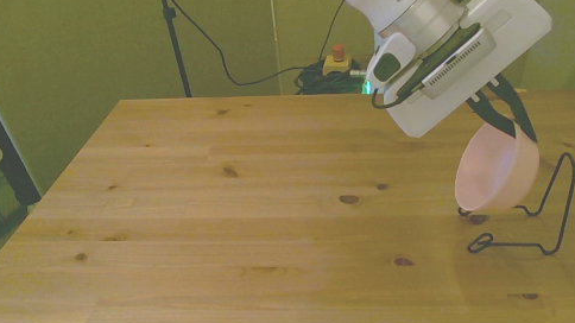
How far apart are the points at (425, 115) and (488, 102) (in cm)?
7.2
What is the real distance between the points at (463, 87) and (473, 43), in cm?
4.9
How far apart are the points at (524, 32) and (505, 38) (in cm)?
1.9
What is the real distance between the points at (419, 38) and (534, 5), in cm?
12.1
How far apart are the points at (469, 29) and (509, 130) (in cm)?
13.0
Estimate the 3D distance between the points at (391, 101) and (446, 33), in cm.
9.5
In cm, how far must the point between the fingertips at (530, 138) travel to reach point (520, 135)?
1.9
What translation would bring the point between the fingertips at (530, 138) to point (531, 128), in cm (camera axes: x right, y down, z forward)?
-0.5, -1.1, -1.6
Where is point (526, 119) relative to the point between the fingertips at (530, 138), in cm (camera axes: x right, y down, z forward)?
-1.2, -2.2, -1.9
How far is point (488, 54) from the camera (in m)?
0.506
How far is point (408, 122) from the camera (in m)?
0.547
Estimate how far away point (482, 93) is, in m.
0.530
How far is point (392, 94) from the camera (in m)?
0.531
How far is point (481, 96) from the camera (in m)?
0.532
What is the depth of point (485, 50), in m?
0.506
